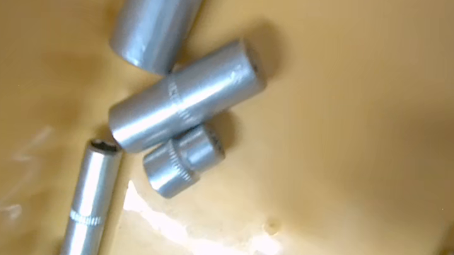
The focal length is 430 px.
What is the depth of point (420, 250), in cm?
13.8
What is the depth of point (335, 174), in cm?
13.7
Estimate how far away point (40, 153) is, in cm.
12.8
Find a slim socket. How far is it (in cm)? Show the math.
Position in the image: (221, 79)
Endpoints: (114, 137), (256, 61)
Apparent size = sqrt((256 - 114)^2 + (137 - 61)^2) = 161 px
True size ≈ 4.8 cm
Depth = focal length * true size / apparent size = 430 * 4.8 / 161 = 12.8 cm
